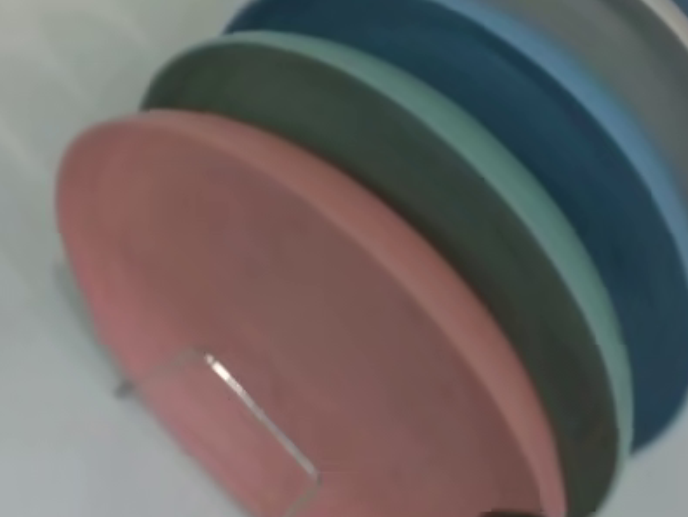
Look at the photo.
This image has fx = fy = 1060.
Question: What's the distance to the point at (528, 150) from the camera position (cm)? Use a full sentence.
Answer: From the viewpoint of this photo, the point at (528, 150) is 28.9cm away.

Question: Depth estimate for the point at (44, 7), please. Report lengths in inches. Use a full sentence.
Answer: From the lens, the point at (44, 7) is about 18.4in away.

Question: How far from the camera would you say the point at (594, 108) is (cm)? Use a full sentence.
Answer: Along the camera's viewing axis, the point at (594, 108) is 28.2cm out.

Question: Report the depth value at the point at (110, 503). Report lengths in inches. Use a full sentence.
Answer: The distance from the camera to the point at (110, 503) is 16.0in.

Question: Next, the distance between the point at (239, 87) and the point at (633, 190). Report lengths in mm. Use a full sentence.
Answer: The direct distance between the point at (239, 87) and the point at (633, 190) works out to 109mm.

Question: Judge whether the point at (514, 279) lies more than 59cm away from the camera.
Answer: No.

